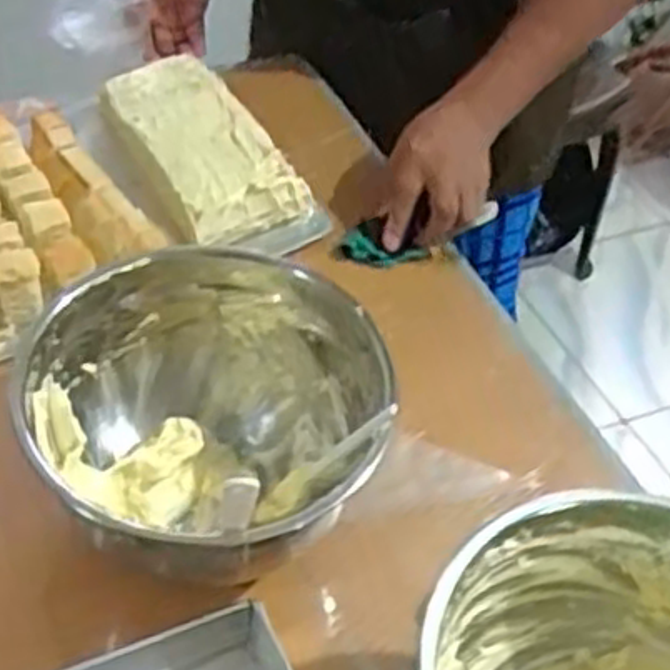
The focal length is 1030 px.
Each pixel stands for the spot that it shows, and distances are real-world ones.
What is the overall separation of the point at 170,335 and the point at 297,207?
18.9 cm

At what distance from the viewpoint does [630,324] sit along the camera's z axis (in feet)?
5.875

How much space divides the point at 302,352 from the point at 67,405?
0.153 m

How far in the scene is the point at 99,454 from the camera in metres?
0.631

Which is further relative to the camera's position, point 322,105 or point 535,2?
point 322,105

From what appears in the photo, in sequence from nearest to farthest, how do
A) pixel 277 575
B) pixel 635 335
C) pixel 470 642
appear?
pixel 470 642 → pixel 277 575 → pixel 635 335

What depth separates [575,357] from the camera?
67.26 inches

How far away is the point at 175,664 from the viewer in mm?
575

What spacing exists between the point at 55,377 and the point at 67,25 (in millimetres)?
402

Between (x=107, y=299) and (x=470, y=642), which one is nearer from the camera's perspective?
(x=470, y=642)

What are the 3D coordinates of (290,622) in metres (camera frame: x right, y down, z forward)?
(-0.027, 0.165, 0.601)

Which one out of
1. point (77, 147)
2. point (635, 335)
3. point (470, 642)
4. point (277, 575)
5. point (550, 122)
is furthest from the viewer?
point (635, 335)

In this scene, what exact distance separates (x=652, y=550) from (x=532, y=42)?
0.430 m

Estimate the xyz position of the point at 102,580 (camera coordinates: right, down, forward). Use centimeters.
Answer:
(-13.9, 14.7, 61.0)

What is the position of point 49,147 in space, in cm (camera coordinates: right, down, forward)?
(-22.8, -15.0, 79.4)

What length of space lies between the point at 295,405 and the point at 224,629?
0.492 ft

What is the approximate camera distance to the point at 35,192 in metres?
0.744

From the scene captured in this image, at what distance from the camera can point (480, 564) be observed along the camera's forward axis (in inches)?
20.67

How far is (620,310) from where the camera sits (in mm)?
1805

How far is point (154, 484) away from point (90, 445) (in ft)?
0.151

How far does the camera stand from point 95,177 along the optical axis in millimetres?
785

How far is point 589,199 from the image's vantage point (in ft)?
5.798
